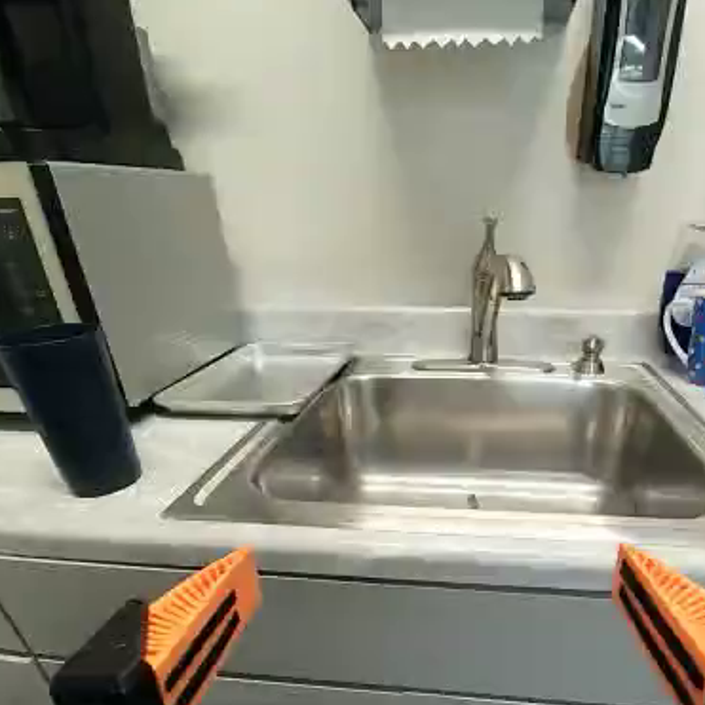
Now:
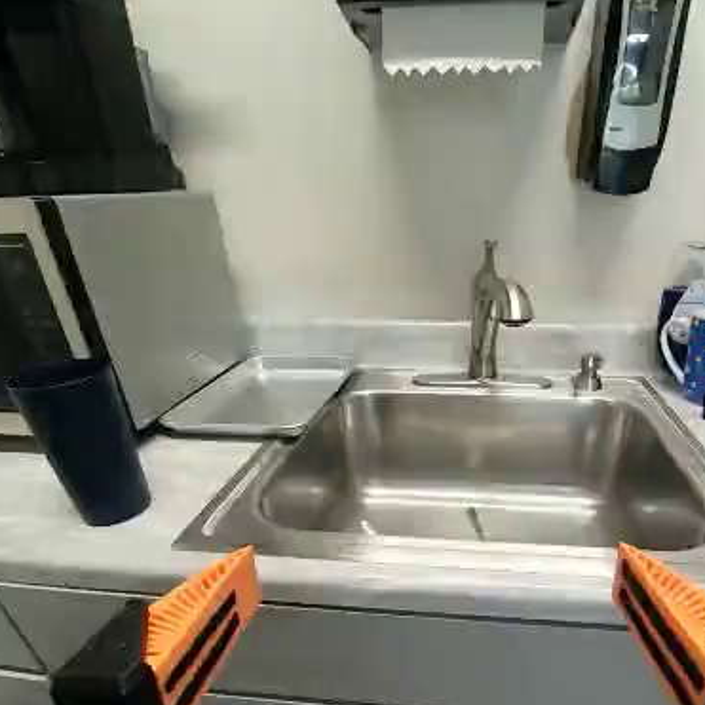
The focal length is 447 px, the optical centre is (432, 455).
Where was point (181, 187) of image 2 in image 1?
[179, 168]
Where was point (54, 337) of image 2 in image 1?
[45, 306]
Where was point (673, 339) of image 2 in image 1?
[676, 321]
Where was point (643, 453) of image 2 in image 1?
[647, 435]
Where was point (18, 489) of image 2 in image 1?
[6, 463]
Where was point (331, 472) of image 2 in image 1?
[329, 458]
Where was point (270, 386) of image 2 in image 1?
[267, 370]
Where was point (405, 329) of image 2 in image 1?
[405, 315]
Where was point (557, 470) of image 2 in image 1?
[559, 456]
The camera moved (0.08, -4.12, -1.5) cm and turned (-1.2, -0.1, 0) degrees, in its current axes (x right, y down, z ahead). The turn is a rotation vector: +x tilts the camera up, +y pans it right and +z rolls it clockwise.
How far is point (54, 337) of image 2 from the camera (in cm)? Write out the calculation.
Match in image 1: (45, 306)
Lens distortion: too large to triangulate
Depth ≈ 50.0 cm
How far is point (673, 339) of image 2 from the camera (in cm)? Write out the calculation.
Match in image 1: (676, 321)
Lens distortion: small
With the camera's turn undone = (676, 321) rotated by (1.2, 0.1, 0) degrees = (679, 311)
Disparity in y = 311 - 339 = -28 px
Pixels from centre = 311 - 455 = -144 px
Depth = (focal length * move down - pixels from centre * move ahead) / disparity = (447 * (-4.12) - (-144) * (-1.5)) / (-28) = (-1841.64 - 216) / (-28) = -2057.64 / (-28) = 73.5 cm
